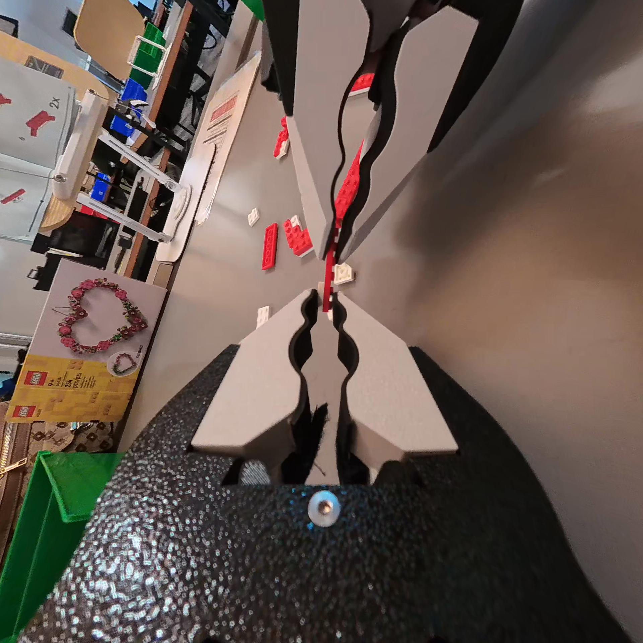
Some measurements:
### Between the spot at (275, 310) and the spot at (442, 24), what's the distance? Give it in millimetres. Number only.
202

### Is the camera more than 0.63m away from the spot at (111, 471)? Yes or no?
no

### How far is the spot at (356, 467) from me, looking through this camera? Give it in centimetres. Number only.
15.9

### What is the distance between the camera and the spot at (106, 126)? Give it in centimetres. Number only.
217.9

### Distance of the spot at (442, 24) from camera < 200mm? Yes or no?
yes

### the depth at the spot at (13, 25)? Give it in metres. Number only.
1.072

